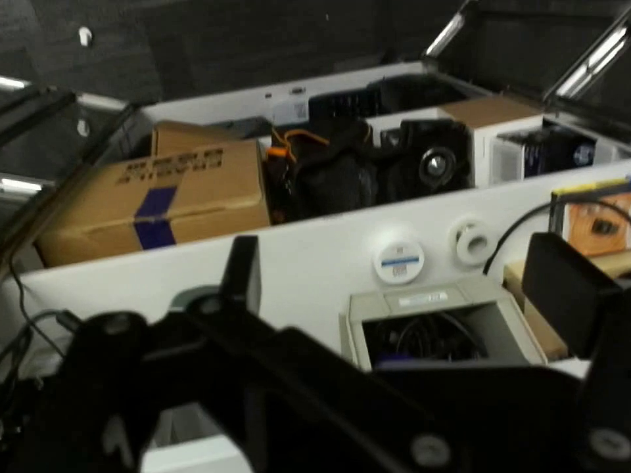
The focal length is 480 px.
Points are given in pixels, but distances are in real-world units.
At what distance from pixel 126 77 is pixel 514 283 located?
1151 mm

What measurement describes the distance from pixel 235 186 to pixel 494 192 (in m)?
0.384

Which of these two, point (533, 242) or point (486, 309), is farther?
point (486, 309)

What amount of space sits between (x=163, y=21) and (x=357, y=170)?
80.9 centimetres

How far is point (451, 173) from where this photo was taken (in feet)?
2.775

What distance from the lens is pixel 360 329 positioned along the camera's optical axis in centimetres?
57.5

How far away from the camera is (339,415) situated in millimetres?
75

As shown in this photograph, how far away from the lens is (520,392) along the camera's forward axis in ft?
0.290

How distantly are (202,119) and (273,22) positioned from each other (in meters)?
0.368

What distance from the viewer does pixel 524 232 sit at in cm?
65.7

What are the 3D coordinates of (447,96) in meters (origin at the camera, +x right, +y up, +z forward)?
(0.295, 0.315, 1.079)

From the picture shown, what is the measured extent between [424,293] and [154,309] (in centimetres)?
35.2

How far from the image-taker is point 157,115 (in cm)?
114.7

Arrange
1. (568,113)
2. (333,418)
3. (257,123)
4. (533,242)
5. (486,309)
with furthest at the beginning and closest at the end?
(257,123) > (568,113) > (486,309) > (533,242) > (333,418)

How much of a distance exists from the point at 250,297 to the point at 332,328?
0.562 meters

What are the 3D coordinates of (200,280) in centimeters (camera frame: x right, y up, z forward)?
(-14.8, -5.7, 62.5)

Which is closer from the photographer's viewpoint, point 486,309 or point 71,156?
point 486,309

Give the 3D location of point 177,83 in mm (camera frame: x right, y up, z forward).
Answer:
(-382, 425, 1340)

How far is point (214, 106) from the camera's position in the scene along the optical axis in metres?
1.146

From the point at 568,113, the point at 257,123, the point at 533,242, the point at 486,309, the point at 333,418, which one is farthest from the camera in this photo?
the point at 257,123

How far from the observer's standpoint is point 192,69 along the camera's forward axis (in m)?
1.331

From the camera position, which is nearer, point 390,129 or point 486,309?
point 486,309

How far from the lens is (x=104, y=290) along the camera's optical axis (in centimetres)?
61.6
